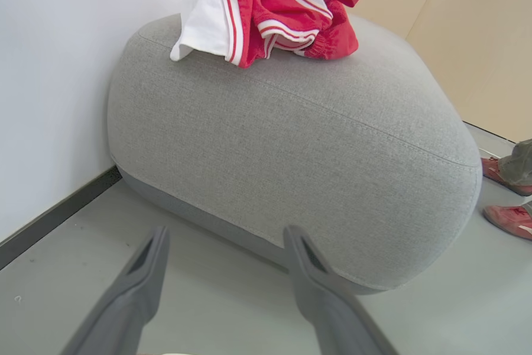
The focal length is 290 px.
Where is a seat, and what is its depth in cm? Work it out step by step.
Position in the image: (303, 160)
Edges: (125, 47), (472, 213)
Apparent size = √((472 - 125)² + (213 - 47)²) = 385 px
Physical size ≈ 51.6 cm
Depth = focal length × physical size / apparent size = 290 × 51.6 / 385 = 38.9 cm
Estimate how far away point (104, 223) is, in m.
0.52
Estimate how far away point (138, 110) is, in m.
0.42
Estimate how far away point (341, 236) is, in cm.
40.6
